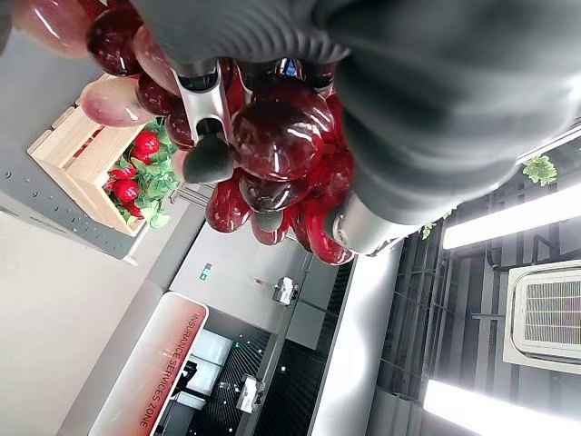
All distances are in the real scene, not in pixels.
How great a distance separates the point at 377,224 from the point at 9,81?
62.1cm

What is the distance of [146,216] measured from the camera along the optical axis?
704mm

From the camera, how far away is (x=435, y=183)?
0.065m

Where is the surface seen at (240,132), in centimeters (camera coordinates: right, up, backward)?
(-2.0, 3.7, -10.3)

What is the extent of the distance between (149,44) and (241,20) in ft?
0.225

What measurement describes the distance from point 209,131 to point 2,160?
1.909ft

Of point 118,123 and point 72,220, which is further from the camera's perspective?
point 72,220

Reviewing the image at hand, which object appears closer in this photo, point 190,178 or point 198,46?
point 198,46

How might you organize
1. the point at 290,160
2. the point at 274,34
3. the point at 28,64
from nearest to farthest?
the point at 274,34 → the point at 290,160 → the point at 28,64

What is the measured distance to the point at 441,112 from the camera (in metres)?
0.052

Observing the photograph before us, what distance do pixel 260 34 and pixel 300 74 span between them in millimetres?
55

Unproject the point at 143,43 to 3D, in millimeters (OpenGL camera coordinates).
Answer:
(-59, 73, -109)

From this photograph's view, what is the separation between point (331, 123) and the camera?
0.370 feet

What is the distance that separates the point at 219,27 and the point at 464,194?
0.225ft

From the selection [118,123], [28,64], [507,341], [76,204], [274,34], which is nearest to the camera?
[274,34]

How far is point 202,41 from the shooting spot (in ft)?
0.228

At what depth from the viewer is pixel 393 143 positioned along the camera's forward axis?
0.061 m

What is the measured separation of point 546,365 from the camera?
1.476 metres

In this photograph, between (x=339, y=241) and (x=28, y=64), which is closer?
(x=339, y=241)

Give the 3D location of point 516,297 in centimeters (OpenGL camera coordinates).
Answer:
(137.2, -40.4, -174.6)

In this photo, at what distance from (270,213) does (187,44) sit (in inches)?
2.97

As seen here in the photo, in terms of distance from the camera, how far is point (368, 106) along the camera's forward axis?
0.199ft

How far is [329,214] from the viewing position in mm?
113
